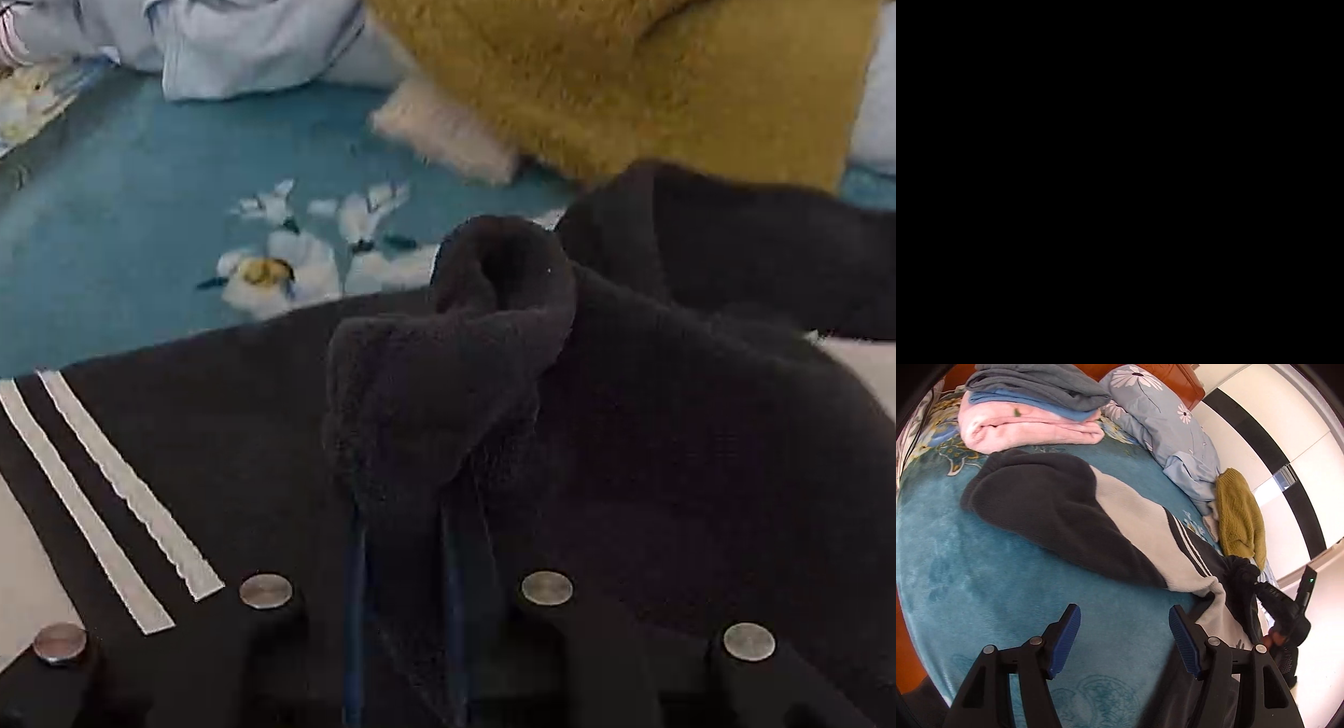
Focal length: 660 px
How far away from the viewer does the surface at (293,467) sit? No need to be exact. 20 cm
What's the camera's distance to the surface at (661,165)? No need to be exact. 21 cm
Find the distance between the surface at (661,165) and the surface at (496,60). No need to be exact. 9 cm
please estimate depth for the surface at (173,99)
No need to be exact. 39 cm
